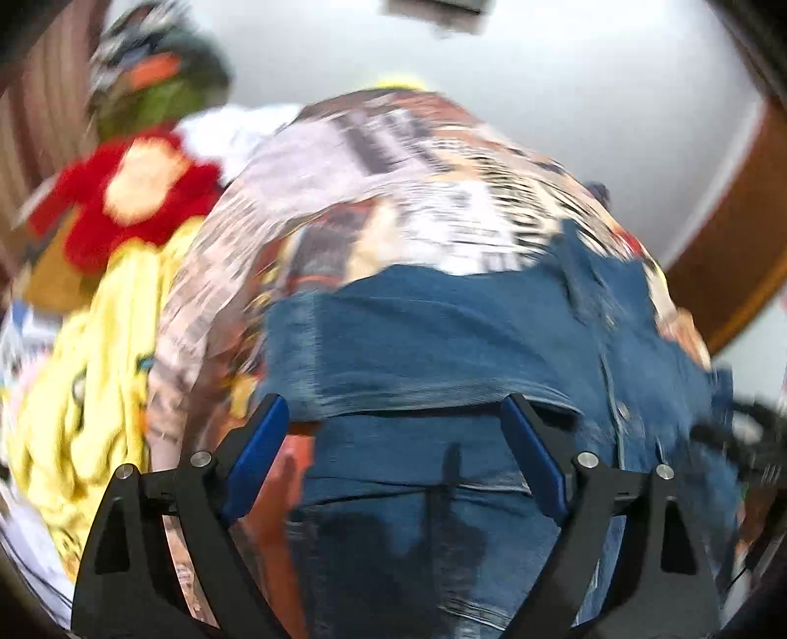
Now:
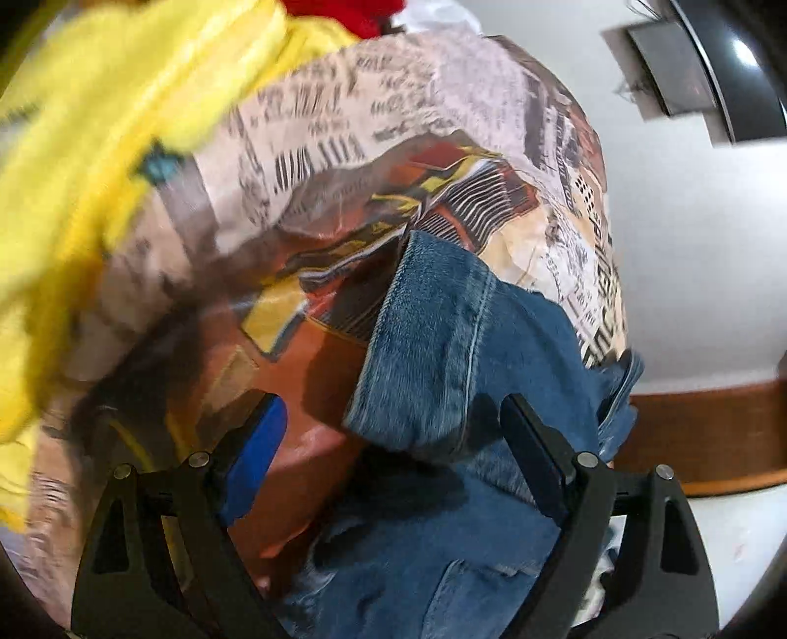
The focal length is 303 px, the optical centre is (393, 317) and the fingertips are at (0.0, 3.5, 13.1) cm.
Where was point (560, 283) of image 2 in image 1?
[433, 239]
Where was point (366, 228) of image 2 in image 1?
[250, 326]
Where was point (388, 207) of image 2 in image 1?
[255, 306]
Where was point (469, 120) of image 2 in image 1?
[300, 202]
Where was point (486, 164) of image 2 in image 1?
[304, 229]
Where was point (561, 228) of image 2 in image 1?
[414, 200]
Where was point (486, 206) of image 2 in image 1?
[331, 248]
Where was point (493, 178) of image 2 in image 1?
[318, 231]
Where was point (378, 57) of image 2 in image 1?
[213, 230]
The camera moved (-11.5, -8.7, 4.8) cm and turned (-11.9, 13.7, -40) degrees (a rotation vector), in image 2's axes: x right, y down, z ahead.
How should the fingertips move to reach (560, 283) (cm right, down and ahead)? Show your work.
Match in image 1: (433, 239)
Lens distortion: too large to triangulate
Depth ≈ 25.2 cm
Right of the camera ≈ 15.6 cm
Down from the camera ≈ -3.2 cm
From the fingertips = (right, down, depth) - fingertips = (15.6, -3.2, 25.2) - (0.0, 3.5, 13.1) = (15.6, -6.7, 12.1) cm
If I closed now, would that point be between the fingertips? no
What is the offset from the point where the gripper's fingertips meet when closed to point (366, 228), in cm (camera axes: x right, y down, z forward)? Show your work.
Match in image 1: (250, 326)
Lens distortion: too large to triangulate
Depth ≈ 14.2 cm
Right of the camera = (x - centre x) · depth / focal length = (366 - 393) · 14.2 / 303 = -1.3 cm
Down from the camera = (y - centre y) · depth / focal length = (228 - 317) · 14.2 / 303 = -4.2 cm
From the fingertips = (right, down, depth) - fingertips = (-1.3, -4.2, 14.2) - (0.0, 3.5, 13.1) = (-1.3, -7.7, 1.1) cm
If I closed now, would that point be between the fingertips? no
